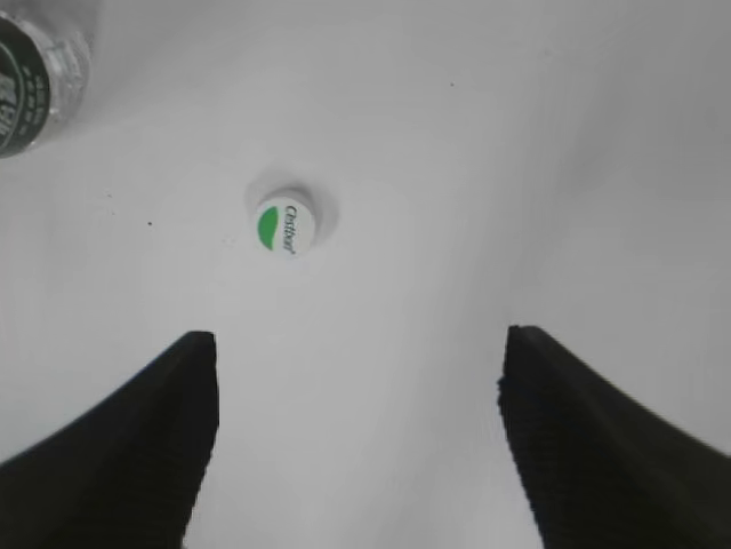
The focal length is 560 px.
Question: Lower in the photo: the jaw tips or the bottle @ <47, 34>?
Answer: In the photo, the jaw tips appear lower than the bottle @ <47, 34>.

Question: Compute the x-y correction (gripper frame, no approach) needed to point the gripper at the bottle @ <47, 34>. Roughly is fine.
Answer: Move 13 centimetres left and 6 centimetres up.

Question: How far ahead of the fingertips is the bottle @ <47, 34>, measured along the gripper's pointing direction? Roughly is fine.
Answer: 16 centimetres from the fingertips.

